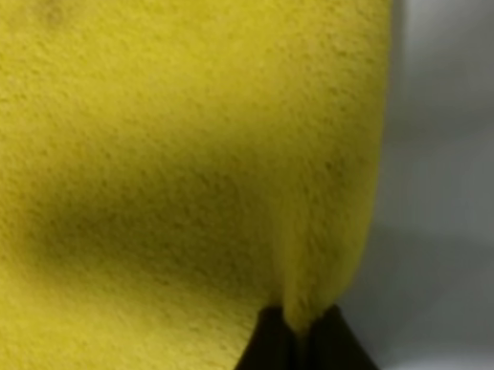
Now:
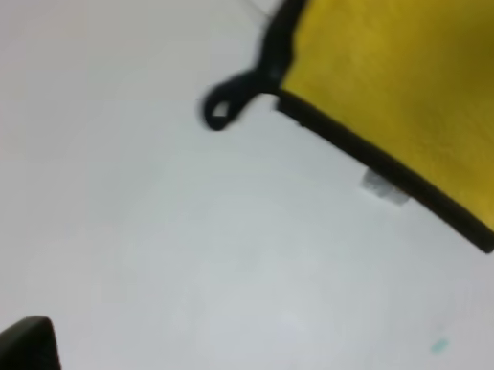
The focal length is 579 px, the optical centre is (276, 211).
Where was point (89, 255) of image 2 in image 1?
out of view
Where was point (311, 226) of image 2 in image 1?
out of view
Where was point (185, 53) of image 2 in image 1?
out of view
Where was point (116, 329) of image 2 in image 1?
out of view
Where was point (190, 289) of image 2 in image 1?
out of view
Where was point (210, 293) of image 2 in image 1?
out of view
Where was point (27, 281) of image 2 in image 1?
out of view
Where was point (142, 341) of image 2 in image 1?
out of view
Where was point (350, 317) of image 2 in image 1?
out of view
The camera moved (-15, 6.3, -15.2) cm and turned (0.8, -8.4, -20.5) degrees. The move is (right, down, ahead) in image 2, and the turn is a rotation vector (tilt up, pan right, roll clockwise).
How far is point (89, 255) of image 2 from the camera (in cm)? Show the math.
In image 1: out of view, so can't triangulate
Depth by eye ~ 36.7 cm
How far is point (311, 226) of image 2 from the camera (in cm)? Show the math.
In image 1: out of view, so can't triangulate
Depth by eye ~ 32.1 cm
